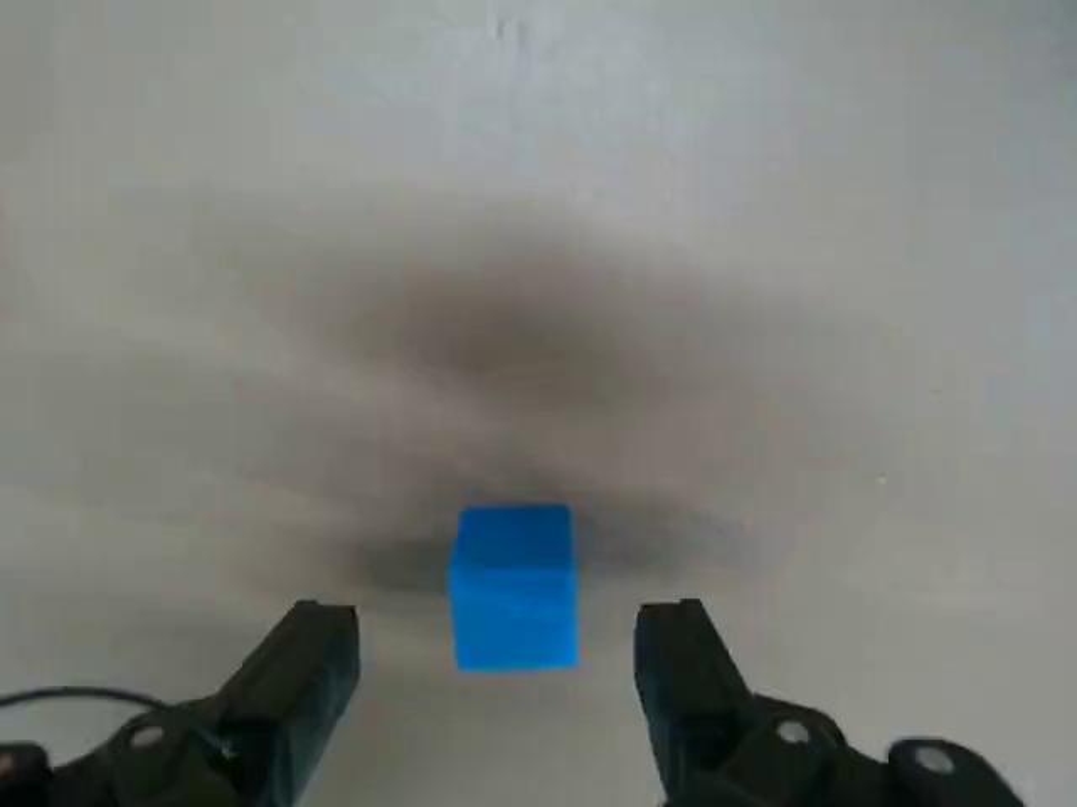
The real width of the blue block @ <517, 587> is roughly 0.035 m.
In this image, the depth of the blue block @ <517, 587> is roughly 0.175 m.
